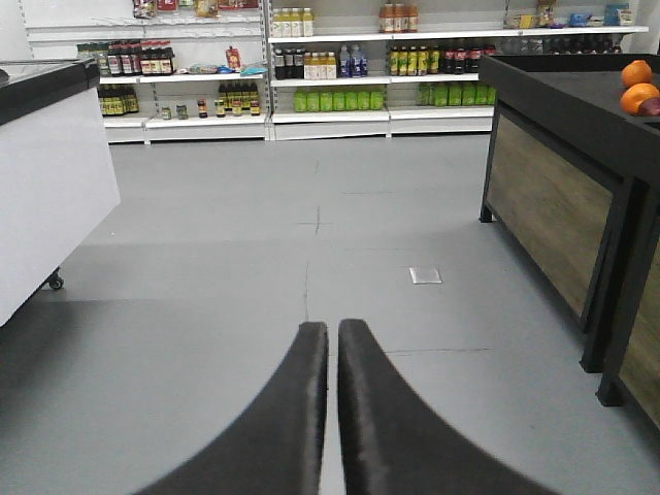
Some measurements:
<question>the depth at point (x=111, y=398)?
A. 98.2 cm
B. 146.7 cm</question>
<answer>B.</answer>
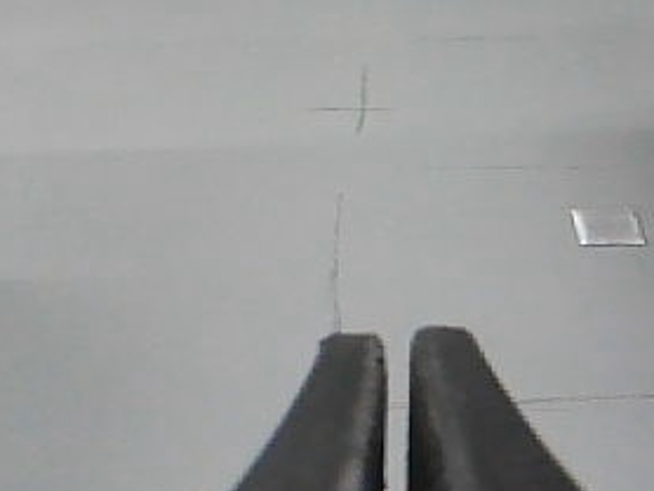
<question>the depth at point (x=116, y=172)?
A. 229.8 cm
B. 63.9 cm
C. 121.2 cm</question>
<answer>A.</answer>
